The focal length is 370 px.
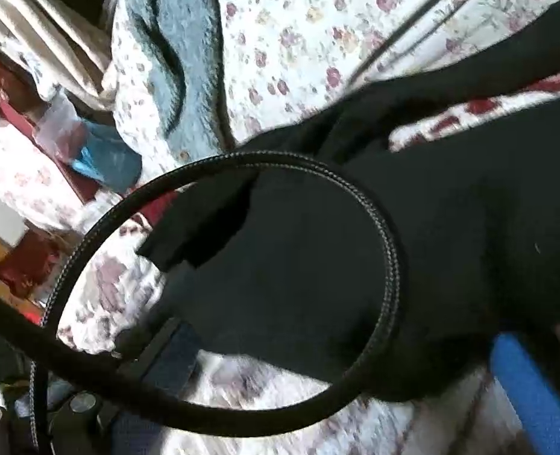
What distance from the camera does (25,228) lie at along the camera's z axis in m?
1.603

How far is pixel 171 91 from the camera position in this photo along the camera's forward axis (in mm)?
662

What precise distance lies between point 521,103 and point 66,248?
1.899 meters

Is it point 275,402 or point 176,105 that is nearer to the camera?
point 275,402

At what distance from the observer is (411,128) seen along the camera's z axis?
0.248 meters

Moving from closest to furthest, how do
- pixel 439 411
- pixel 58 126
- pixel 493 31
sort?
1. pixel 439 411
2. pixel 493 31
3. pixel 58 126

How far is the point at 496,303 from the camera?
0.316 feet

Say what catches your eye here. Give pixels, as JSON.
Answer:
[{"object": "pants", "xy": [544, 215]}]

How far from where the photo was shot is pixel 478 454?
83mm

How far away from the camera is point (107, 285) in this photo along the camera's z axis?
75.6 centimetres

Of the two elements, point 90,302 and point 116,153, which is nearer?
point 90,302

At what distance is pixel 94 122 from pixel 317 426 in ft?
4.599

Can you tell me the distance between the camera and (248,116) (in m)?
0.559

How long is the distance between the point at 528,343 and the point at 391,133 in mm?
206

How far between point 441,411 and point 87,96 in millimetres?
1334

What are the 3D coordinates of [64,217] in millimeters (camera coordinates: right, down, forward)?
(-1112, -45, 1679)

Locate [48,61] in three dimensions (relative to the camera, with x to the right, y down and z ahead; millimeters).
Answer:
(-842, -564, 1030)

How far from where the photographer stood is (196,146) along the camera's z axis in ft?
2.206
